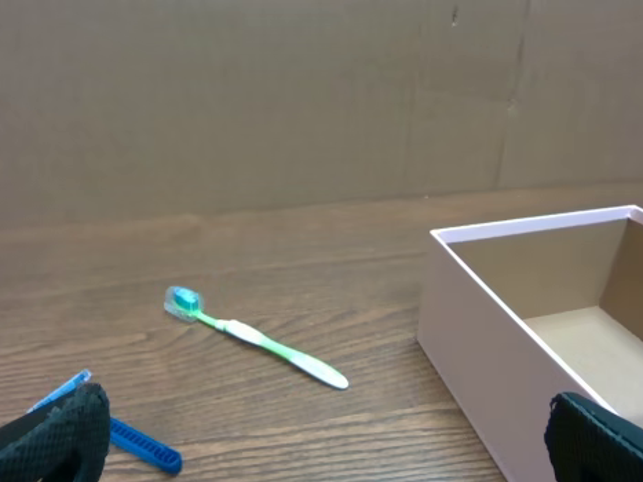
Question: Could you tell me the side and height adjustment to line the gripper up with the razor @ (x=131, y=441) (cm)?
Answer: left by 12.7 and down by 16.0

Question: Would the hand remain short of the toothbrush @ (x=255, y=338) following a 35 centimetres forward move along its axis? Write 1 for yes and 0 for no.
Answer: 0

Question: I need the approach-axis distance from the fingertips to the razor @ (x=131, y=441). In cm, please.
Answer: 12.8

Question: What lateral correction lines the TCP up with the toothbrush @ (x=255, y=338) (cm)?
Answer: left by 6.3

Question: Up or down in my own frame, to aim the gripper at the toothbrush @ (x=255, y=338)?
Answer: down

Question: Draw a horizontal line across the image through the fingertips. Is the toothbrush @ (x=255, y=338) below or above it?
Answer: above

